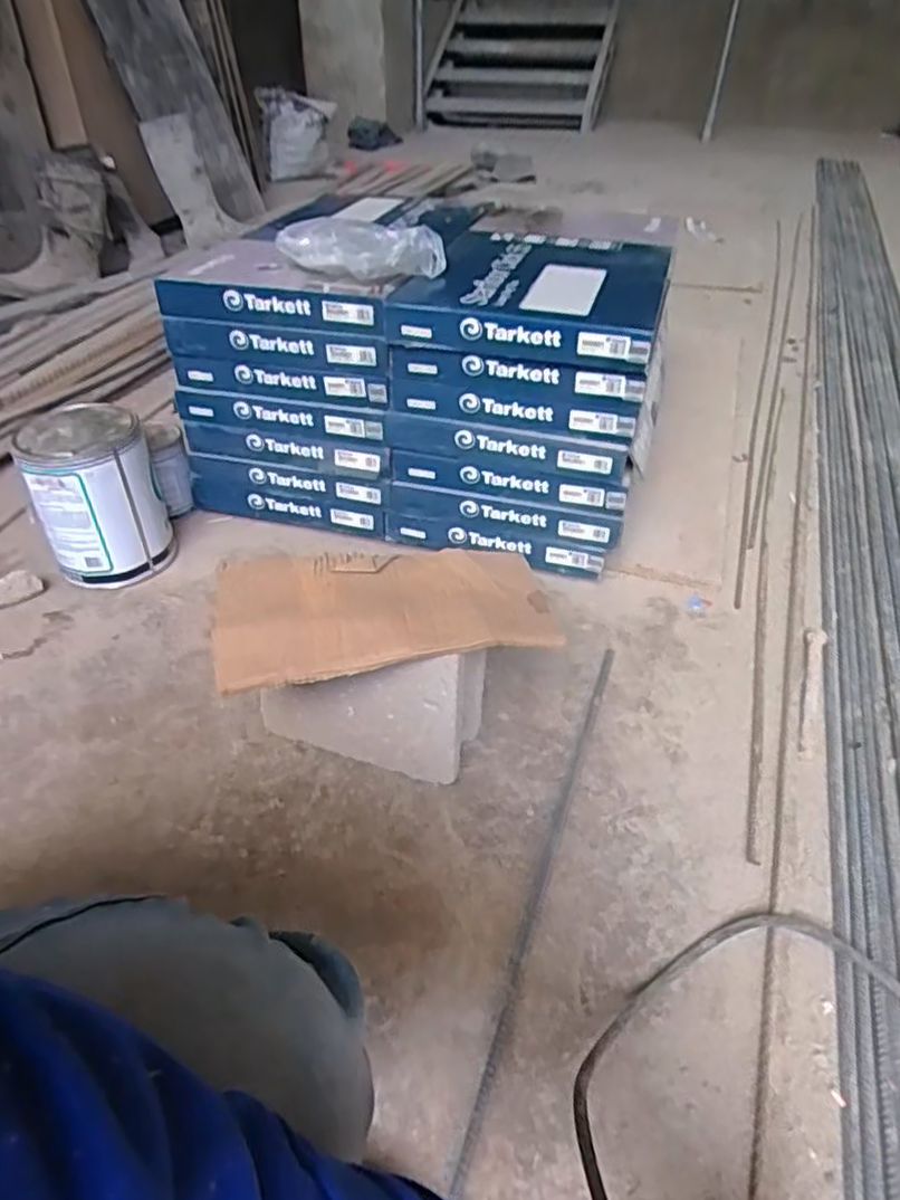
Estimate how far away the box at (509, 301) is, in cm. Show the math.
Opposite edges: (387, 297), (660, 324)
Actual size ≈ 37.7 cm
Apparent size = √((660 − 387)² + (324 − 297)²) = 274 px
Focal length ≈ 760 px
Depth = focal length × actual size / apparent size = 760 × 37.7 / 274 = 104.6 cm
